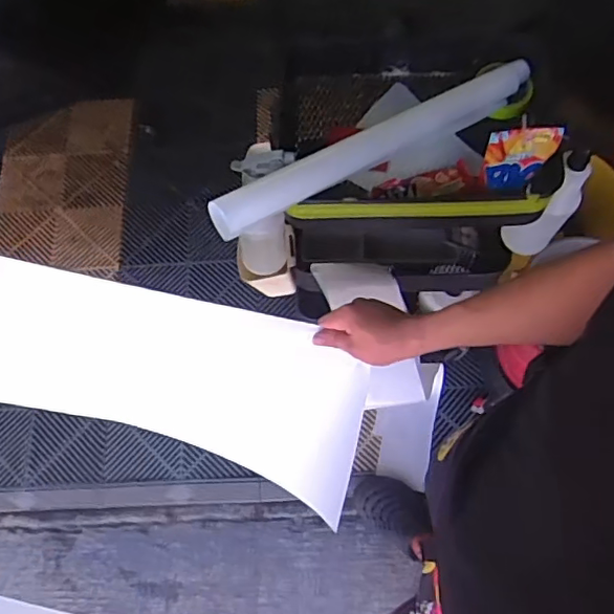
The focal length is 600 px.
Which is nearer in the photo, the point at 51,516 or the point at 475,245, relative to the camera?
the point at 475,245

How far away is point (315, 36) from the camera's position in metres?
1.908

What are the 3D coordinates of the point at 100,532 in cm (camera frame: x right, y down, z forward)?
(-50.3, 54.8, 145.7)

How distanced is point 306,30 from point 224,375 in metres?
1.448

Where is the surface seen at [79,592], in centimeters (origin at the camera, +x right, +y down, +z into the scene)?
(-53.6, 67.1, 141.0)

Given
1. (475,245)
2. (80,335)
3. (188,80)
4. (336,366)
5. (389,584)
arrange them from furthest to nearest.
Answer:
(188,80) → (389,584) → (475,245) → (80,335) → (336,366)

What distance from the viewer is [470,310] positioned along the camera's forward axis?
0.634 m

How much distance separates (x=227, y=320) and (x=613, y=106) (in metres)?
1.685

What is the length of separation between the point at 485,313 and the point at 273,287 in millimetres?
624

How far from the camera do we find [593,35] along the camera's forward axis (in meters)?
1.899

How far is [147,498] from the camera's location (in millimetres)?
1470

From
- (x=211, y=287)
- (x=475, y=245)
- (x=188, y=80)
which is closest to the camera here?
(x=475, y=245)

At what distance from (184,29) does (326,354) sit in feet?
5.099

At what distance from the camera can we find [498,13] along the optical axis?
1918mm

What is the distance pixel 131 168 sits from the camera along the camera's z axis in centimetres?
181.4

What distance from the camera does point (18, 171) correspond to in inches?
73.57

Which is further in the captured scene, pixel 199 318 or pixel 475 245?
pixel 475 245

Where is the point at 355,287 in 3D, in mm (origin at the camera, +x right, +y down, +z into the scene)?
(90, -36, 1103)

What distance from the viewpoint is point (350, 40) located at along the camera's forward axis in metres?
1.915

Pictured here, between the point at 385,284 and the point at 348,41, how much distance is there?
113.1cm

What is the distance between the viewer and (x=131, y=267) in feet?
5.566

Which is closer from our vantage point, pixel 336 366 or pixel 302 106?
pixel 336 366

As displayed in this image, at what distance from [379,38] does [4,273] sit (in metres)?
1.529
